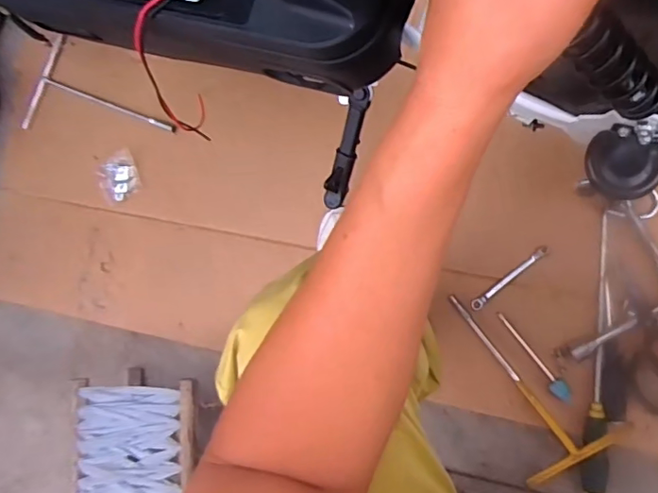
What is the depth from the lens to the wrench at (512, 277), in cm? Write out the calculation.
Opposite edges: (471, 308), (547, 248)
Physical span across the line of sight ≈ 14.3 cm
Apparent span = √((547 − 471)² + (308 − 248)²) = 97 px
Focal length ≈ 530 px
Depth = focal length × physical span / apparent span = 530 × 14.3 / 97 = 78.1 cm
